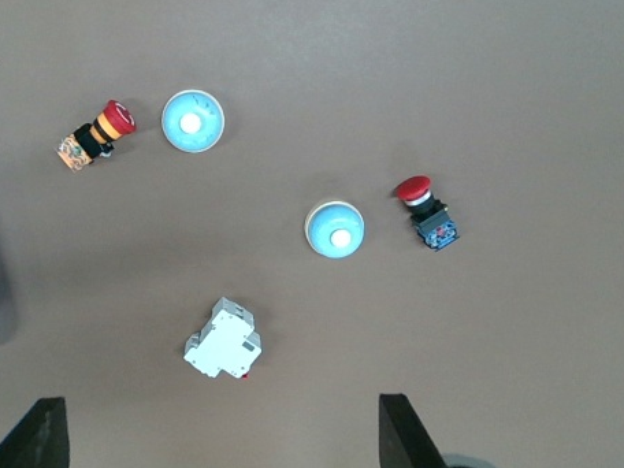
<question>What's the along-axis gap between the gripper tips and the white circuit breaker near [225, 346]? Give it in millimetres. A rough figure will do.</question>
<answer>403 millimetres</answer>
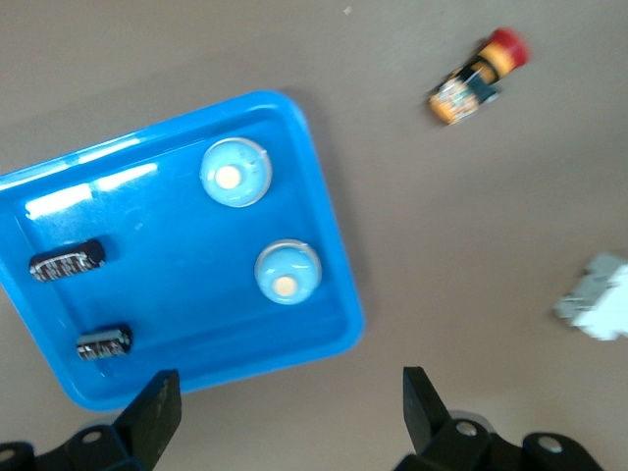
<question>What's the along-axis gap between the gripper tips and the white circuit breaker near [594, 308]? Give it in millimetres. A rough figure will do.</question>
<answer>195 millimetres</answer>
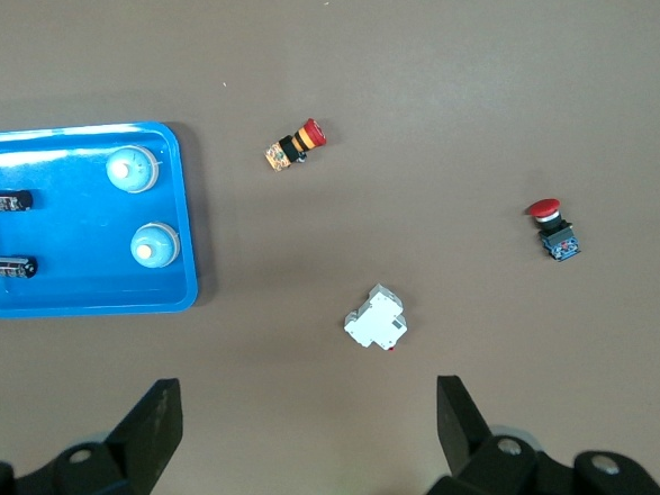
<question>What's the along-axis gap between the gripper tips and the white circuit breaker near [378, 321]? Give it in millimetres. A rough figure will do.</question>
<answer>415 millimetres</answer>
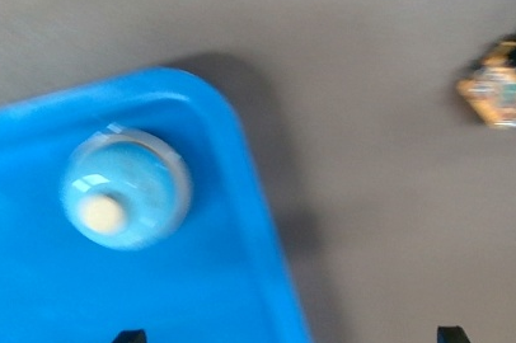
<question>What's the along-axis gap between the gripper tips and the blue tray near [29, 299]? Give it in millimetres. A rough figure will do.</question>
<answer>141 millimetres</answer>
